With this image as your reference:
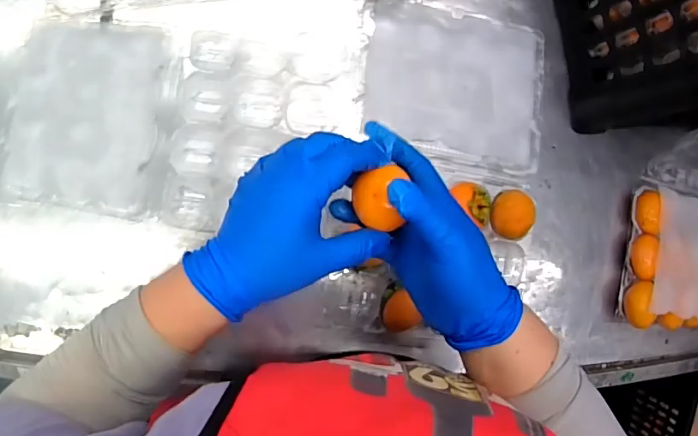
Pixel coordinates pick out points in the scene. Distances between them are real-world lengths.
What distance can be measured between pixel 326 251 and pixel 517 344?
0.498 ft

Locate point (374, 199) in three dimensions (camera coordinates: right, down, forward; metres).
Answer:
(0.018, -0.013, 0.364)

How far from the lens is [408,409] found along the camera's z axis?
272mm

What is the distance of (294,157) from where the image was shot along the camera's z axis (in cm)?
35.5

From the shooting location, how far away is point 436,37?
546mm

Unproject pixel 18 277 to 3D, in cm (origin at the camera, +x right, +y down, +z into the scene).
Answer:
(-34.9, 6.6, 48.3)

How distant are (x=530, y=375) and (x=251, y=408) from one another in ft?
0.666

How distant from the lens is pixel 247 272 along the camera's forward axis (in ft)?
1.094

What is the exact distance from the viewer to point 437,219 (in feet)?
1.076

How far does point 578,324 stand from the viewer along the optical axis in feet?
1.928

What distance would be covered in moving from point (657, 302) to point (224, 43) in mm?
577

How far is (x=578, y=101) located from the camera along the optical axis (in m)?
0.556

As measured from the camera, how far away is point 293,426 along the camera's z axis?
23.9 cm

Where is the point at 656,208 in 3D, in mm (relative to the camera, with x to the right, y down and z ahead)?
(381, -11, 561)

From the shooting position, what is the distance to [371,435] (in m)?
0.242
